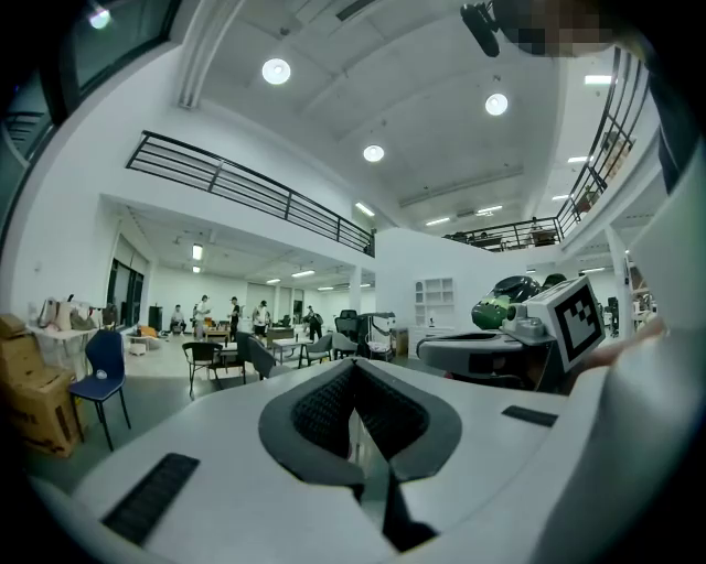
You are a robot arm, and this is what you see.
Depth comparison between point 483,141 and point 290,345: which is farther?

point 483,141

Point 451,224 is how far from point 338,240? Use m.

6.77

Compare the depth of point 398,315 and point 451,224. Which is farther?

point 451,224

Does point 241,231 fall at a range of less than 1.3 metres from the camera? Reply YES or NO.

NO

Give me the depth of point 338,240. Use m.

4.62

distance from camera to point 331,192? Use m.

4.68

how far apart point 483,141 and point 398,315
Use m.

6.25

